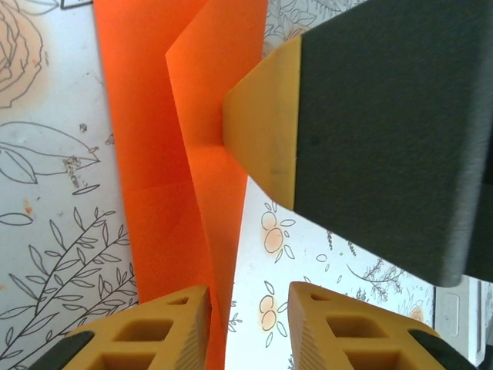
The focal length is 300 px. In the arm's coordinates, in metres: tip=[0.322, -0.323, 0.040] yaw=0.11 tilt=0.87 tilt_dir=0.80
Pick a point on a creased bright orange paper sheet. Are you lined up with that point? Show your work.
Creased bright orange paper sheet: at (183, 213)
Going straight down, the gripper lands at: (197, 281)
Offset right in the image ≈ -0.006 m
Offset up in the image ≈ 0.026 m
Image right, in the arm's axes = (cos(yaw), sin(yaw)) = (cos(0.11), sin(0.11)) = (0.994, 0.110)
Image up, in the arm's axes = (-sin(yaw), cos(yaw)) = (-0.110, 0.994)
Move = offset right * image right + offset up * image up = -0.006 * (0.994, 0.110) + 0.026 * (-0.110, 0.994) = (-0.009, 0.025) m
Goal = tip + move = (0.322, -0.323) + (-0.009, 0.025) = (0.313, -0.298) m
Length of the move = sqrt((-0.009)^2 + 0.025^2) = 0.027 m
Lined up (within 0.02 m)? 0.027 >= 0.02, so no
